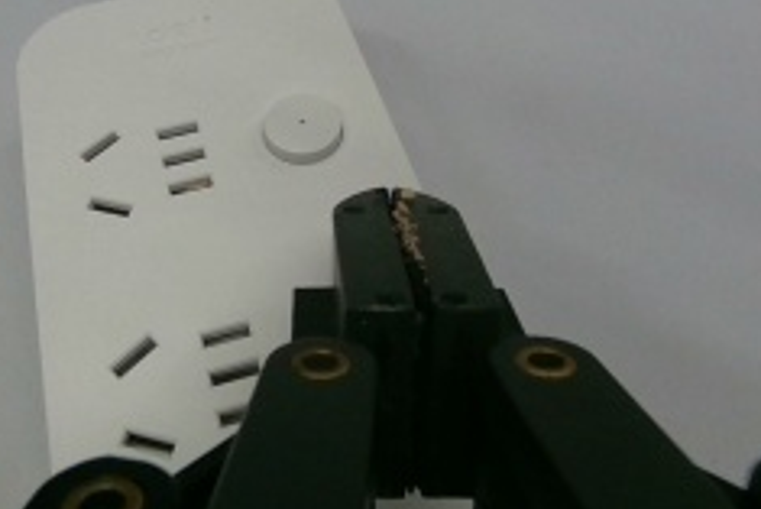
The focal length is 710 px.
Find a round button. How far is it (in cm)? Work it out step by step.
Pixel: (302, 134)
Opposite edges: (263, 129), (341, 129)
Size in the image = 341 − 263 = 78 px
True size ≈ 1.4 cm
Distance from the camera = focal length × true size / size in the image = 710 × 1.4 / 78 = 12.7 cm
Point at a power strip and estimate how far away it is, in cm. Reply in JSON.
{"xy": [163, 215], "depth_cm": 11.9}
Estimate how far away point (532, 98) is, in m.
0.17
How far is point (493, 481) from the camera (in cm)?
7.5
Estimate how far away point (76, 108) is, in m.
0.13
